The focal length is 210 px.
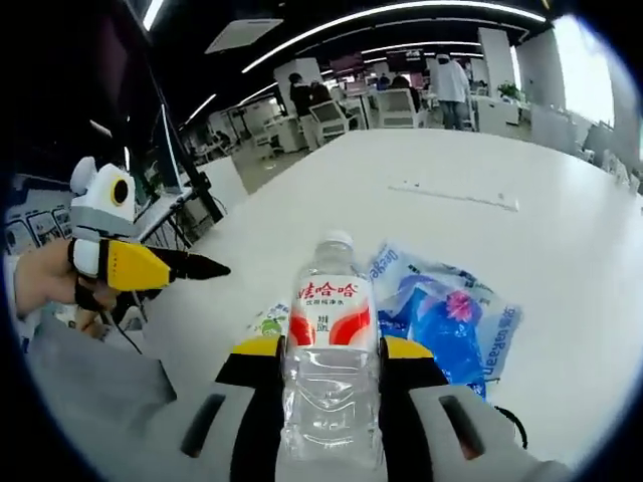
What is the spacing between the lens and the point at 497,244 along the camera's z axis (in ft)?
0.837

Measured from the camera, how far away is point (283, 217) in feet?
1.584

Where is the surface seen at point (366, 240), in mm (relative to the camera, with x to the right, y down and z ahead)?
(57, -6, 346)

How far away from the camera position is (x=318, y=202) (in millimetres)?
488

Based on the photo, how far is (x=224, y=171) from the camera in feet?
5.795

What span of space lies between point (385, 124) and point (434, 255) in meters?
2.589

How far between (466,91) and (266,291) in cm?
294.4

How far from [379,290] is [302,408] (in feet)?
0.657

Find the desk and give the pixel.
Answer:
[564,232]

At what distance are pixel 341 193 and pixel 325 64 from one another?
624.9 cm

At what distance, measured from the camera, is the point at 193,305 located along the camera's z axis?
13.10 inches

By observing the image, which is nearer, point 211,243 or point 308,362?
point 308,362

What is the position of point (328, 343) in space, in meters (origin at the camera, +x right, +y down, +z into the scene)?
(-0.001, 0.043, 0.083)

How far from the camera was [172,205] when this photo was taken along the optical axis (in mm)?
399

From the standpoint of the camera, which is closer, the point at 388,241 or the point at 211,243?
the point at 388,241

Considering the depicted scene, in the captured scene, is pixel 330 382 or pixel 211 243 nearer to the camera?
pixel 330 382

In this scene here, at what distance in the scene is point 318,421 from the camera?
0.067m

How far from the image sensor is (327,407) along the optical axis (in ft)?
0.230
